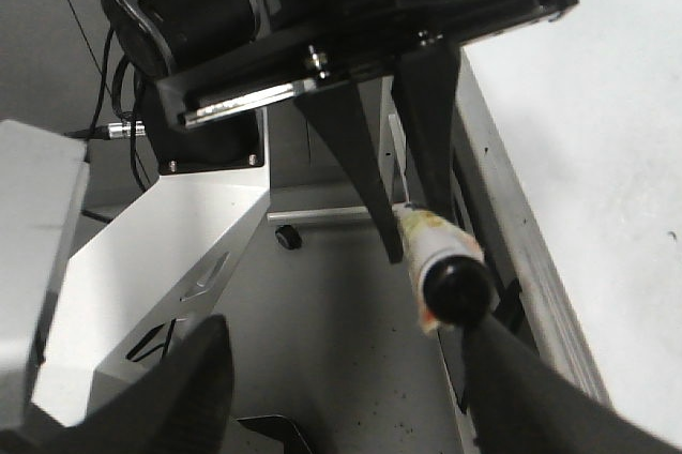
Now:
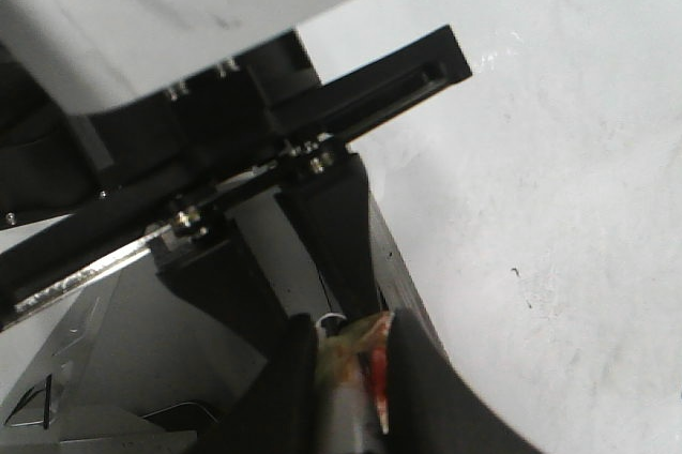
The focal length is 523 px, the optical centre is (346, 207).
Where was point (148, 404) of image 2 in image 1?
[242, 410]
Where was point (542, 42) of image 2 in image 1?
out of view
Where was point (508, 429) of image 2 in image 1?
on the gripper
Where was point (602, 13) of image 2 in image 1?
out of view
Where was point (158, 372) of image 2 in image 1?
[257, 381]
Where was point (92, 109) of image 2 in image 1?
moved
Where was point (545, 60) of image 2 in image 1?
out of view
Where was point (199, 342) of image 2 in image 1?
[299, 360]
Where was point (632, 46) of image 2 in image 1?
out of view
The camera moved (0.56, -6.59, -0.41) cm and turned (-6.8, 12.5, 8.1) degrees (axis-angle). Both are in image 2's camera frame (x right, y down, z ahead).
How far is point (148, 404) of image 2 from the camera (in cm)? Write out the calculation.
Match in image 1: (242, 410)
Lens distortion: small
With the camera's turn undone = (242, 410) rotated by (6.8, -12.5, -8.1) degrees = (150, 373)
Parallax in y = 373 - 404 = -31 px
Pixels from centre = 373 - 207 = 166 px
Depth = (focal length * move down - pixels from centre * move ahead) / parallax = (523 * (-6.59) - 166 * (-0.41)) / (-31) = (-3446.57 - (-68.06)) / (-31) = -3378.51 / (-31) = 109.0 cm
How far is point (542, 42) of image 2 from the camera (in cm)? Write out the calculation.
Match in image 1: out of view, so can't triangulate
Estimated depth: about 28.6 cm
